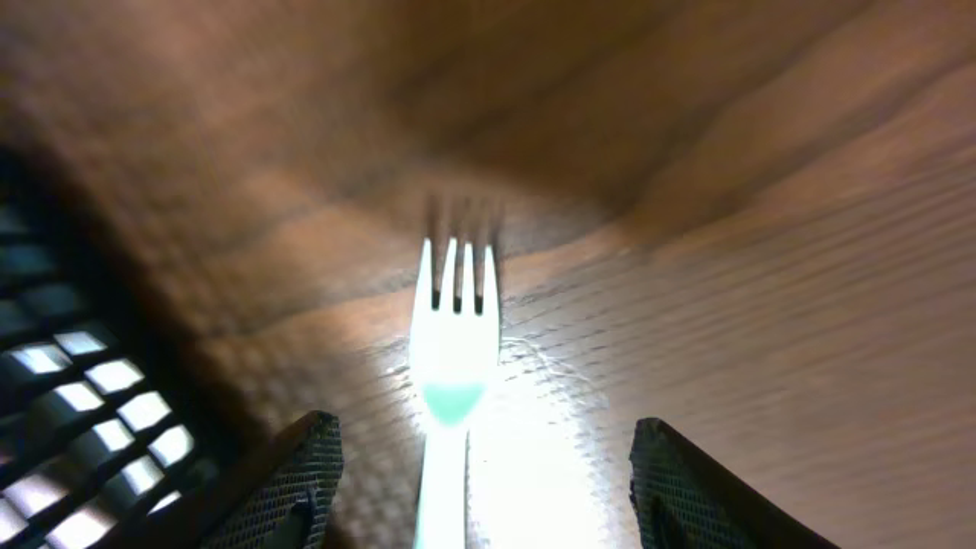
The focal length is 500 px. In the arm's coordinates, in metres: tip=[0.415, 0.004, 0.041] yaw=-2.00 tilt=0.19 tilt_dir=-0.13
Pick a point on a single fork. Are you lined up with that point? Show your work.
Single fork: at (455, 343)
Going straight down, the gripper lands at: (494, 348)
Error right in the picture ≈ -0.012 m
Error up in the picture ≈ 0.001 m
Picture right, in the arm's axes = (cos(yaw), sin(yaw)) = (cos(-2.00), sin(-2.00)) = (-0.416, -0.909)
Picture up, in the arm's axes = (-sin(yaw), cos(yaw)) = (0.909, -0.416)
Move = error right · picture right + error up · picture up = -0.012 · (-0.416, -0.909) + 0.001 · (0.909, -0.416) = (0.006, 0.010) m
New position = tip + move = (0.415, 0.004) + (0.006, 0.010) = (0.421, 0.014) m
Length of the move = √(0.006² + 0.010²) = 0.012 m
Lined up (within 0.02 m)? 0.012 < 0.02, so yes
